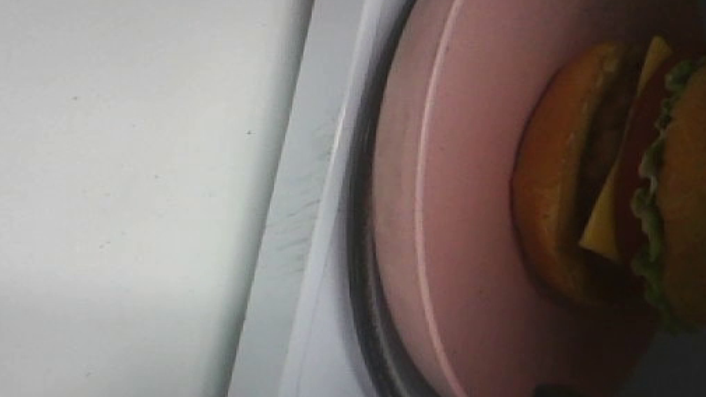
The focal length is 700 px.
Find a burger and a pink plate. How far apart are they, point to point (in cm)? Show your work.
Burger: pixel (622, 185), depth ≈ 23.4 cm
Pink plate: pixel (499, 17), depth ≈ 25.1 cm
Gap across the image ≈ 7.1 cm
Depth gap = 25.1 - 23.4 = 1.7 cm
Total distance = √(gap across the image² + depth gap²) = √(7.1² + 1.7²) = 7.3 cm
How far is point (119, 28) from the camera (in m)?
0.224
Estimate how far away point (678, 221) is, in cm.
21.9
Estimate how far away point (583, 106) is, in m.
0.254
